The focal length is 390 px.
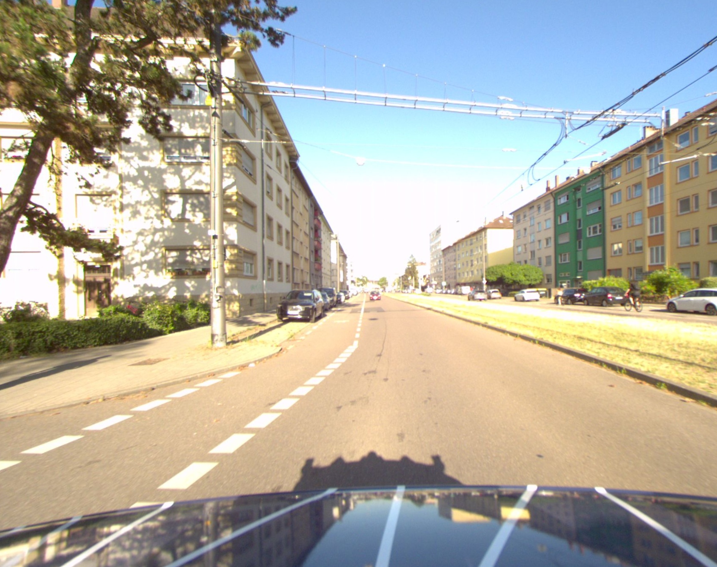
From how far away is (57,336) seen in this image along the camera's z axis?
34.6 ft

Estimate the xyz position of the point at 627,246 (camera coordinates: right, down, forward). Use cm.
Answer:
(2883, -396, 3857)

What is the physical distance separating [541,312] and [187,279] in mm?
18626

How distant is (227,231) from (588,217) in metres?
43.2

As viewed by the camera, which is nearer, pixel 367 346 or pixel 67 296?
pixel 367 346

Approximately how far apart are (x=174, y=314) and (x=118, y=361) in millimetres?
5150

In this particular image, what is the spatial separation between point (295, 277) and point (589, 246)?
3591cm

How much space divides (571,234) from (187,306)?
4853cm

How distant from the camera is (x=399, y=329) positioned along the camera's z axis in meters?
15.3

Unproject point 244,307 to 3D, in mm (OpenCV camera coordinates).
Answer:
(-6420, 1409, 23278)

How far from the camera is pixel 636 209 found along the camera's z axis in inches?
1467

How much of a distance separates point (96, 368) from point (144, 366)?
3.05ft

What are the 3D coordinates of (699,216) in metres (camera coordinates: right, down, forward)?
(28.54, -5.65, 29.42)

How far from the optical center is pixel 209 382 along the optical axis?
7.94 metres

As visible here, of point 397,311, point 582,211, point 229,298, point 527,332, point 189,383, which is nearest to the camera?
point 189,383

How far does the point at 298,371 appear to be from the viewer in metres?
8.64

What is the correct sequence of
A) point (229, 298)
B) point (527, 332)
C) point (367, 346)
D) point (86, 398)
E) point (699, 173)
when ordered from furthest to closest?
point (699, 173)
point (229, 298)
point (367, 346)
point (527, 332)
point (86, 398)

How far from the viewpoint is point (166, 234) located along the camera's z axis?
22626 millimetres

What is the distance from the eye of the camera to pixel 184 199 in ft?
74.7

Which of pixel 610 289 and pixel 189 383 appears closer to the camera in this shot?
pixel 189 383

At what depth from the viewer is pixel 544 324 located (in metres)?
12.0

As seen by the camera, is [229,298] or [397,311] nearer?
[229,298]

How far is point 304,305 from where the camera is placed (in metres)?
20.1
